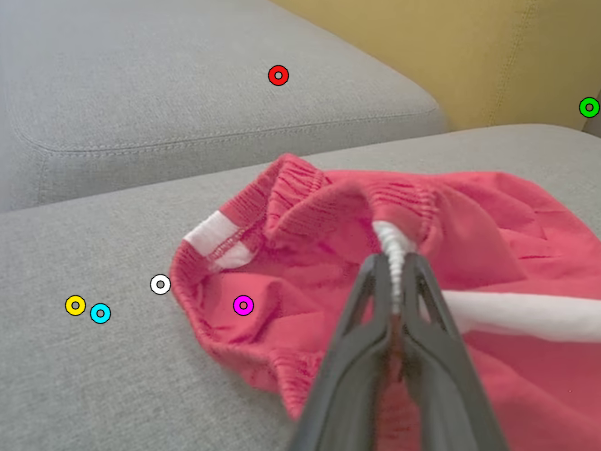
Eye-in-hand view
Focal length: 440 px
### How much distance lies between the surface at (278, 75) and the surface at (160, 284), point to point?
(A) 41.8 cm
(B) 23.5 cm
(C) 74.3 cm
A

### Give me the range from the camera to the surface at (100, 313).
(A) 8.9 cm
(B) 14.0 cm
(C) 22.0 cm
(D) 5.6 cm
C

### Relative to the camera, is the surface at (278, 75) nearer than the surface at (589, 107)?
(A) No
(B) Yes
B

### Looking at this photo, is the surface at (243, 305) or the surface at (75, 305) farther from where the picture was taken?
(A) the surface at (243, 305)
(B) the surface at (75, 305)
B

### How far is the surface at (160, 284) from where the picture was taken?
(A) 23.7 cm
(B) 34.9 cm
A

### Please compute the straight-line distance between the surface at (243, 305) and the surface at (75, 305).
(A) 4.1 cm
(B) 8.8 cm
B

